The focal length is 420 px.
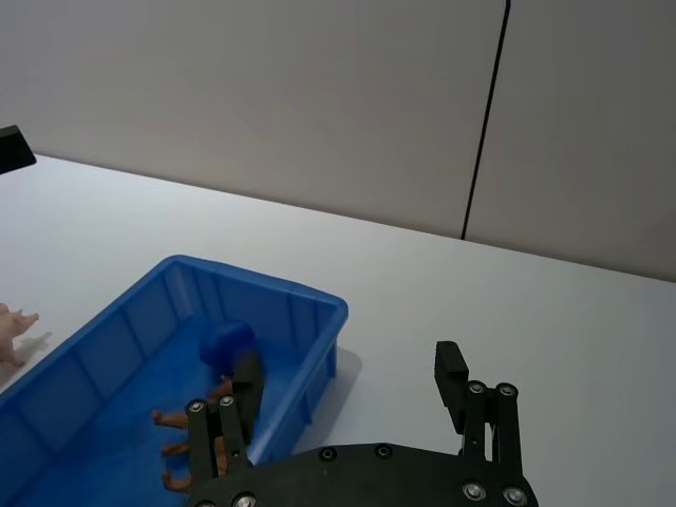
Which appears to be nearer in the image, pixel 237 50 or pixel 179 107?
pixel 237 50

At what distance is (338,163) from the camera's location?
0.54 meters

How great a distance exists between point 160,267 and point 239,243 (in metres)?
0.16

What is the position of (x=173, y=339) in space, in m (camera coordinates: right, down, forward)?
(-0.153, 0.080, 0.390)

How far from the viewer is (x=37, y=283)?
0.47 metres

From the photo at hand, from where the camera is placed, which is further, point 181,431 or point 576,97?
point 576,97

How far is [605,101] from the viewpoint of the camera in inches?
15.25

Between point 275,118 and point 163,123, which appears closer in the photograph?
point 275,118

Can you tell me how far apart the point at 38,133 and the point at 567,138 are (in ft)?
2.71

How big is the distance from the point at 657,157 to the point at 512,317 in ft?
0.68

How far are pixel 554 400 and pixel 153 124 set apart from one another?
2.019 feet

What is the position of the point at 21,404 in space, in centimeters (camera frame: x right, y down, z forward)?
(-20.6, 9.8, 27.0)

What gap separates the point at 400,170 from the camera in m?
0.51

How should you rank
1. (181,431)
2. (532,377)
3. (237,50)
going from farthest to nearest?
(237,50), (532,377), (181,431)

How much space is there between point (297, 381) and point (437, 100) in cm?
33.3

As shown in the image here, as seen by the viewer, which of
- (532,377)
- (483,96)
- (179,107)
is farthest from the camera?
(179,107)

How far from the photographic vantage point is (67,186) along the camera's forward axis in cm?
64.7

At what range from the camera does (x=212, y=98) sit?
0.56m

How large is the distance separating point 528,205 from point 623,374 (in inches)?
7.87

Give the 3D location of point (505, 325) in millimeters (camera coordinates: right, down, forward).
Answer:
(164, 69, 402)

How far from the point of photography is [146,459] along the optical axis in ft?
0.98

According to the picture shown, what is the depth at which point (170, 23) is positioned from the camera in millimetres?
515

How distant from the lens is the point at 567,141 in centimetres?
41.9
